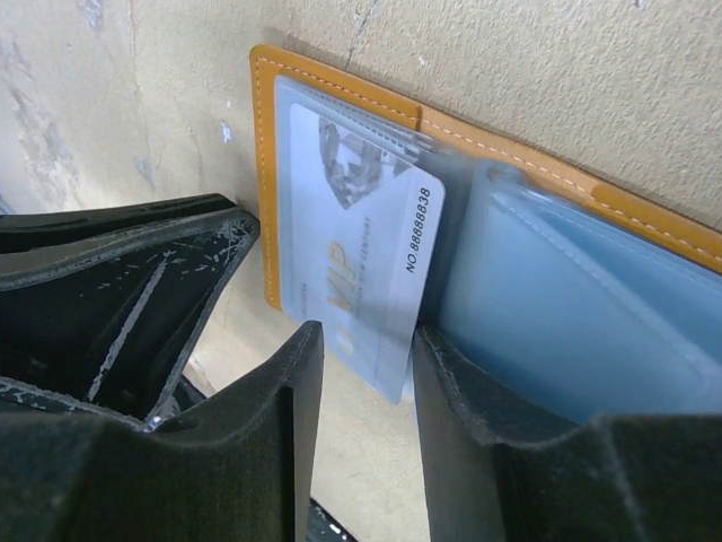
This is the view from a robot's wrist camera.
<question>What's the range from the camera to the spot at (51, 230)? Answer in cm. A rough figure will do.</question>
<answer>Roughly 16 centimeters from the viewpoint.</answer>
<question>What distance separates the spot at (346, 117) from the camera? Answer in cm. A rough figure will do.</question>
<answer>It's roughly 12 centimeters from the lens.</answer>
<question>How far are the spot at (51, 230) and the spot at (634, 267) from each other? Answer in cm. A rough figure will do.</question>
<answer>I get 16 centimeters.</answer>
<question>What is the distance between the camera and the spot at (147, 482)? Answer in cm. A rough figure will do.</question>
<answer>Depth: 4 centimeters.</answer>
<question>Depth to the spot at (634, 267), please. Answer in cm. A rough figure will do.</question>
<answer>It's 9 centimeters away.</answer>
